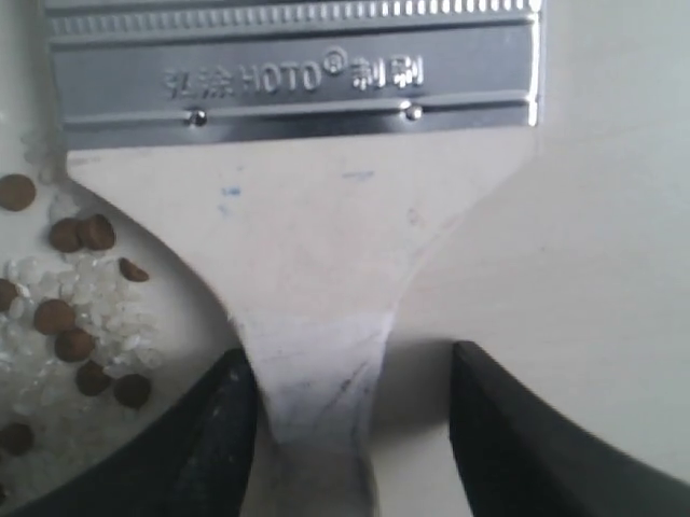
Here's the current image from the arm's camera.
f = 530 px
<question>Not the pixel distance, the real one: how far is point [220, 371] from point [426, 385]? Round it.</question>
<answer>Roughly 0.05m in a straight line.</answer>
<question>Point [184, 153] or point [408, 430], which one's closer?</question>
<answer>Point [184, 153] is in front.</answer>
<question>Give me the range from the camera to point [139, 273]. Round it.</question>
<answer>Maybe 0.12m.</answer>
<question>hey which is further back, point [426, 385] or point [228, 32]</question>
<answer>Point [426, 385], it's more distant.</answer>
<question>What's the distance from my viewpoint to point [220, 371]? Round it.</question>
<answer>The camera is 0.10m from point [220, 371].</answer>
<question>depth of point [667, 393]
Round it.</question>
<answer>0.12m from the camera.</answer>
<question>If you stretched a string from point [228, 32] straight to point [667, 393], how long would it be? Round it.</question>
<answer>The distance is about 0.12m.</answer>
